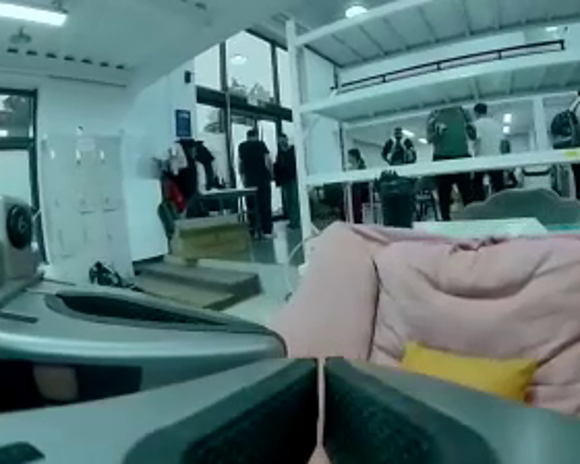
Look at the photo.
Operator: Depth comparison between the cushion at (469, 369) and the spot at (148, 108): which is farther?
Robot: spot at (148, 108)
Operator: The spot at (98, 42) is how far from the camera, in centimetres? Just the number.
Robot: 306.7
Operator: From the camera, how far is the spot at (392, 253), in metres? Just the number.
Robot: 0.549
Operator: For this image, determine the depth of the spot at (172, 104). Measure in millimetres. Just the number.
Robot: 4452
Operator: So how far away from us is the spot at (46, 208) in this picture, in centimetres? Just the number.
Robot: 313.6
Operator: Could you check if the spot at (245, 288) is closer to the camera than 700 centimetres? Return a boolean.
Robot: true
